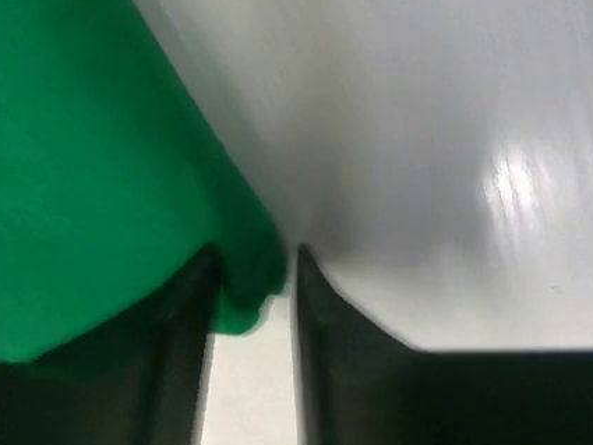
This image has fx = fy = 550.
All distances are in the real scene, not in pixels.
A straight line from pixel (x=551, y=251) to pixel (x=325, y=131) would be 6.0 cm long.
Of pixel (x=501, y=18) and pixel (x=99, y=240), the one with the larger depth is pixel (x=99, y=240).
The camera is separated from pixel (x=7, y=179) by 15.0 cm.
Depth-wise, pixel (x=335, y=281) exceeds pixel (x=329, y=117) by 2.5 cm.
